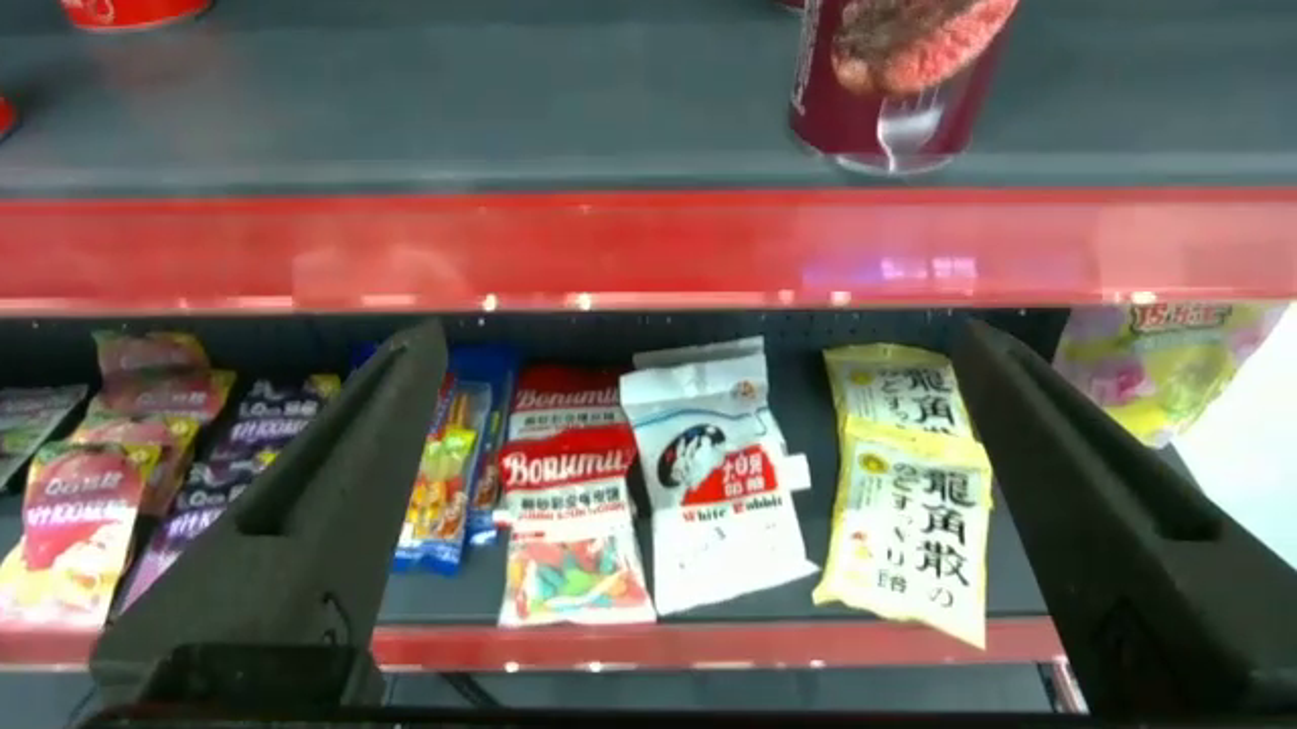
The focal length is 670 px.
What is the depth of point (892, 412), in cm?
65.0
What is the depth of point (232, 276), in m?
0.231
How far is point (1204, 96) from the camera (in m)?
0.255
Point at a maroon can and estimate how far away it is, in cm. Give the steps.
Pixel: (898, 53)
Edges: (795, 88), (987, 88)
Size in pixels = 987 - 795 = 192 px
Physical size ≈ 6.0 cm
Depth = focal length · physical size / size in pixels = 670 · 6.0 / 192 = 20.9 cm
